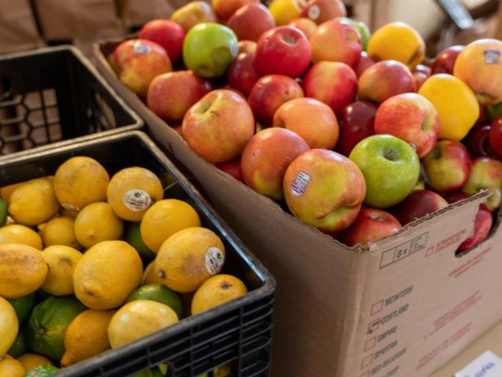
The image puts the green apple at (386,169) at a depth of 29.7 inches.
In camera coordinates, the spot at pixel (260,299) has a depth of 26.0 inches.
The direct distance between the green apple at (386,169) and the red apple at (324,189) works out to 3.0 inches.
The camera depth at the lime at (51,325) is 28.3 inches.
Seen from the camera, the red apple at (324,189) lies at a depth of 28.2 inches.
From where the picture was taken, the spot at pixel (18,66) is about 41.6 inches away.
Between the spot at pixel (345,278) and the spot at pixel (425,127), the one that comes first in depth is the spot at pixel (345,278).
